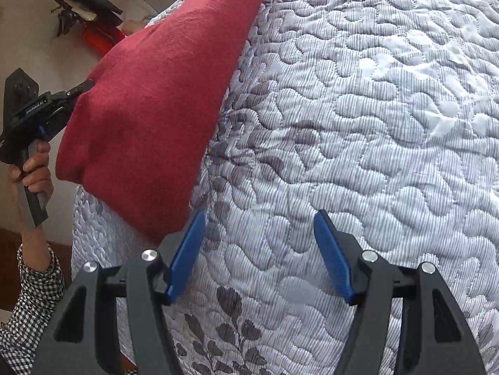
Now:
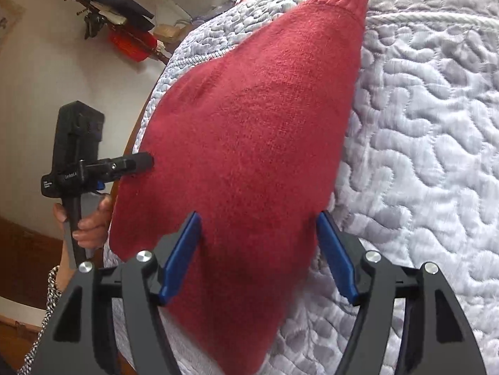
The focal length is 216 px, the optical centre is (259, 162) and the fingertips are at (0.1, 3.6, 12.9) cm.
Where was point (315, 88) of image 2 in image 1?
[218, 25]
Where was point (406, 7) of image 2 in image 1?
out of view
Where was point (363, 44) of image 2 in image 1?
[260, 0]
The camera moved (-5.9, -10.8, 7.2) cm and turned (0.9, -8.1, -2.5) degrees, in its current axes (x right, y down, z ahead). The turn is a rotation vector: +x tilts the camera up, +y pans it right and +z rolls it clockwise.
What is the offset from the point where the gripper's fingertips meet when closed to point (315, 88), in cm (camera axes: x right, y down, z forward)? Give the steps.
Same point in image 1: (218, 25)
Lens distortion: too large to triangulate
Depth ≈ 13.8 cm
Right of the camera ≈ 3.9 cm
Down from the camera ≈ -5.1 cm
From the fingertips = (right, down, depth) − fingertips = (3.9, -5.1, 13.8) − (0.1, 3.6, 12.9) = (3.8, -8.7, 0.9) cm
Between the fingers? no
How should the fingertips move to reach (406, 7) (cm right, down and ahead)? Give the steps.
Same point in image 1: out of view, so can't triangulate
Depth ≈ 12.7 cm
Right of the camera ≈ 14.0 cm
Down from the camera ≈ -14.7 cm
From the fingertips = (right, down, depth) − fingertips = (14.0, -14.7, 12.7) − (0.1, 3.6, 12.9) = (13.9, -18.3, -0.2) cm
Between the fingers? no
